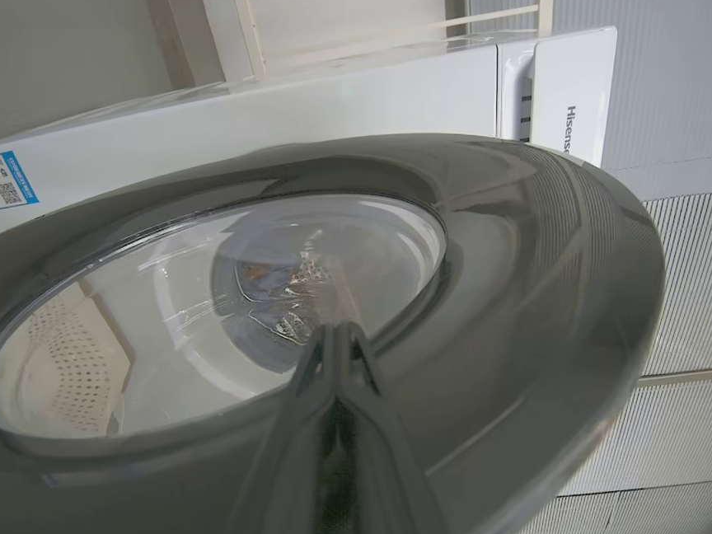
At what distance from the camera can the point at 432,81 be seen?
0.390 meters

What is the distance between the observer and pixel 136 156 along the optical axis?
45.3 cm

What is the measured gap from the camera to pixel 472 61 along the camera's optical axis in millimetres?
378

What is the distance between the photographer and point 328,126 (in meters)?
0.421

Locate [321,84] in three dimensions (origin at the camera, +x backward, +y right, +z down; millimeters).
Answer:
(-404, -35, -186)

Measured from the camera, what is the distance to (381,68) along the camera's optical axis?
39.0 centimetres

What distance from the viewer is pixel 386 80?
1.295 feet

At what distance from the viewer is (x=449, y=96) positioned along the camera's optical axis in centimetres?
39.6

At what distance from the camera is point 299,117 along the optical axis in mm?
420

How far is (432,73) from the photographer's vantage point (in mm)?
387
